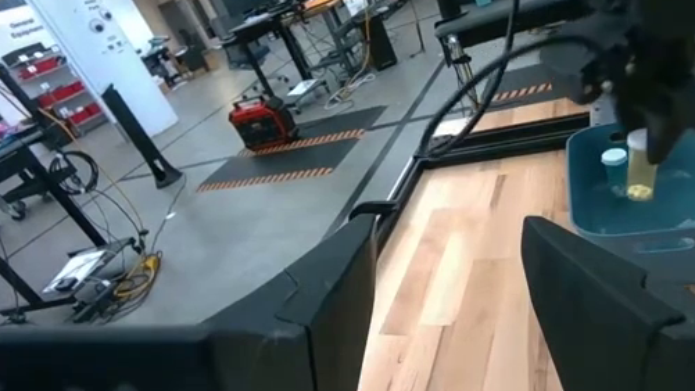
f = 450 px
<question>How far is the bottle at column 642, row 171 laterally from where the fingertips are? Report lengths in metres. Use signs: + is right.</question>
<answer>0.20</answer>
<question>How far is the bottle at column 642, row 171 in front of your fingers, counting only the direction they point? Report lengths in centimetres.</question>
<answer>28</answer>
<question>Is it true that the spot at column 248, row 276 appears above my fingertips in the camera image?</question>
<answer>no</answer>
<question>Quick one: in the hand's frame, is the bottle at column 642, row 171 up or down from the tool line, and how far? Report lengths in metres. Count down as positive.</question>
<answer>0.09</answer>
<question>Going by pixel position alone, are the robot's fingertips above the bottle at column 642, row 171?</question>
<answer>no</answer>
